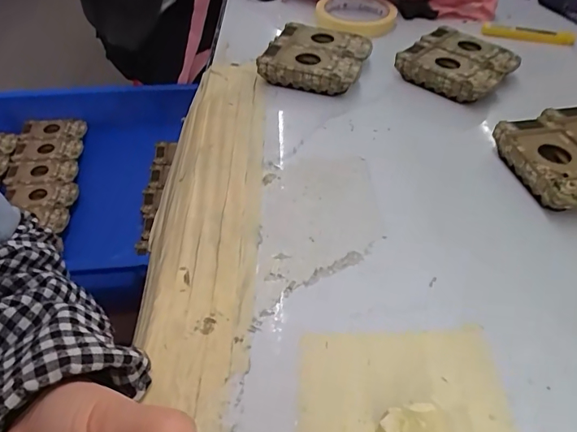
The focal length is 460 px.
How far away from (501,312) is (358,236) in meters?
0.10

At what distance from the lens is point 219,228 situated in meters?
0.32

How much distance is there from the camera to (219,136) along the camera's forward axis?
385 mm

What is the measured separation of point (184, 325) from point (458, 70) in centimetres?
34.5

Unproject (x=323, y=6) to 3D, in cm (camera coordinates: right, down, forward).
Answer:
(4.3, -26.0, 56.9)

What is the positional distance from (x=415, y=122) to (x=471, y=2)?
10.63 inches

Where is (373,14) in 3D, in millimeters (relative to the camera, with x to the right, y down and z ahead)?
(107, -254, 578)

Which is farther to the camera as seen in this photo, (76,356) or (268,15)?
(268,15)

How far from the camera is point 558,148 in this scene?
0.36 m

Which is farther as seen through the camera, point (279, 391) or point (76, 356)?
point (279, 391)

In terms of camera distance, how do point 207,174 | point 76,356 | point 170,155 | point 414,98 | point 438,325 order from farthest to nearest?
point 170,155 → point 414,98 → point 207,174 → point 438,325 → point 76,356

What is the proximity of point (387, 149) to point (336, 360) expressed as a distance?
0.20 metres

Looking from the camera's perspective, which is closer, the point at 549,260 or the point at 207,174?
the point at 549,260

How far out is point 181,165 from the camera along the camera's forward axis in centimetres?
36.8

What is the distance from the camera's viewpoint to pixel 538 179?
33.8 cm

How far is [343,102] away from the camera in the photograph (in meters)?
0.44

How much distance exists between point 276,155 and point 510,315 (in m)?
0.21

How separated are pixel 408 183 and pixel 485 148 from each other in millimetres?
84

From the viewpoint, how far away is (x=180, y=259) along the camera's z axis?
0.977 ft

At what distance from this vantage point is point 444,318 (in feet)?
0.91

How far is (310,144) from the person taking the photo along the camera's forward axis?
0.39m

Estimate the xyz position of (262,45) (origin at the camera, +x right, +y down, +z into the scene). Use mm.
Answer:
(-40, -260, 699)

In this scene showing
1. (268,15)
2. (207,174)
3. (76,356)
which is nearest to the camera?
(76,356)
